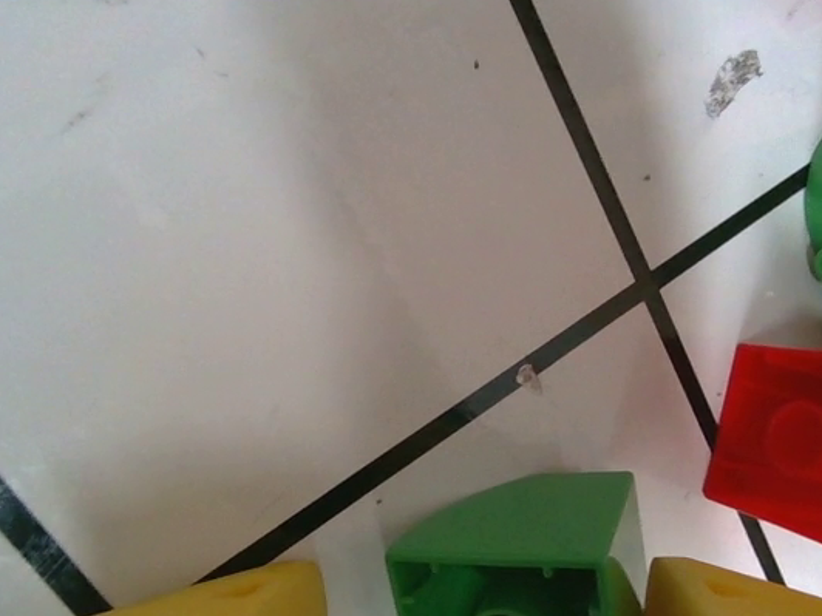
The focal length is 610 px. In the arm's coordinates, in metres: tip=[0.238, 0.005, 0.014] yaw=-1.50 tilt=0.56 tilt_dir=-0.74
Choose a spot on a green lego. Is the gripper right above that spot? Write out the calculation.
Green lego: pixel (518, 607)
Where the gripper would land: (482, 585)
Offset right in the image ≈ 0.000 m
Offset up in the image ≈ 0.002 m
Image right, in the arm's axes = (cos(yaw), sin(yaw)) = (cos(-1.50), sin(-1.50)) = (0.071, -0.997)
Image up, in the arm's axes = (-sin(yaw), cos(yaw)) = (0.997, 0.071)
Move = offset right * image right + offset up * image up = 0.000 * (0.071, -0.997) + 0.002 * (0.997, 0.071) = (0.002, 0.000) m
Target = tip + move = (0.238, 0.005) + (0.002, 0.000) = (0.240, 0.005) m
Distance to move = sqrt(0.002^2 + 0.000^2) = 0.002 m
Lined up (within 0.02 m)? 0.002 < 0.02, so yes
